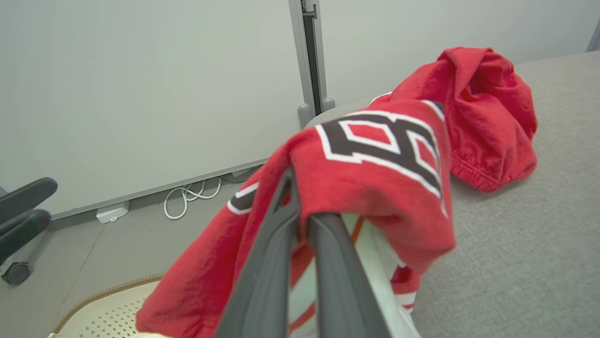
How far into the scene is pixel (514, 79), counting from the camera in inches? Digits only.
9.3
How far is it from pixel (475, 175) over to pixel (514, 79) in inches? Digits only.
4.3
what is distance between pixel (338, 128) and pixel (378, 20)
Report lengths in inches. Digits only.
29.3
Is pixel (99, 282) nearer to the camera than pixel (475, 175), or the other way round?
pixel (475, 175)
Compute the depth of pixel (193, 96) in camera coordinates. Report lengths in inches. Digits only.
27.3
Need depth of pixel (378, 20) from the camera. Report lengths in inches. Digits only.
26.7
